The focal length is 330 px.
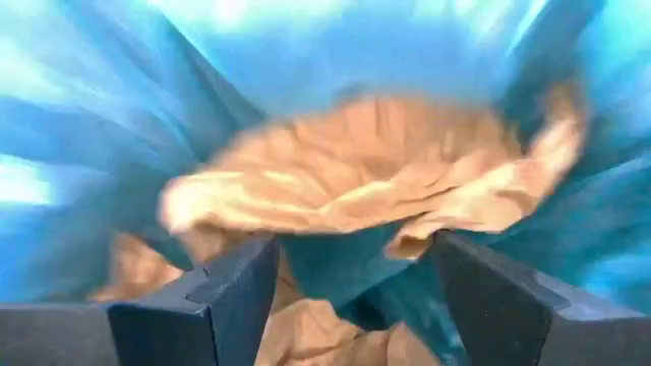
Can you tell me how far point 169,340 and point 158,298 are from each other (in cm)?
1.7

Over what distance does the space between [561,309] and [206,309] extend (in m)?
0.06

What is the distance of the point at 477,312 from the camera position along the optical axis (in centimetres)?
8.0

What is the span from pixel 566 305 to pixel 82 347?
7.3cm

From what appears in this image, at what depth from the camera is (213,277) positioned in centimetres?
7.0

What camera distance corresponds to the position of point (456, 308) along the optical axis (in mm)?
90

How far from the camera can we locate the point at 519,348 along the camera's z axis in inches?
2.57

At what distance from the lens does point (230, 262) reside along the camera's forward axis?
77 mm

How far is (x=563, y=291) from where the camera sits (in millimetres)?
64

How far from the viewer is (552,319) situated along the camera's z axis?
0.06 metres

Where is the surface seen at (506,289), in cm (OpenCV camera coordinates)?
(3.8, 2.2, 6.9)

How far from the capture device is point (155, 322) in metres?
0.04

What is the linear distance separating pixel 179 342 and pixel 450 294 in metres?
0.07

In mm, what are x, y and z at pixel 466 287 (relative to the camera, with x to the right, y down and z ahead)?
(36, 26, 85)

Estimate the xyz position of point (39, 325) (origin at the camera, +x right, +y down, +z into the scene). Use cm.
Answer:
(-3.1, 1.5, 3.5)

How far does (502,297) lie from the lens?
70mm
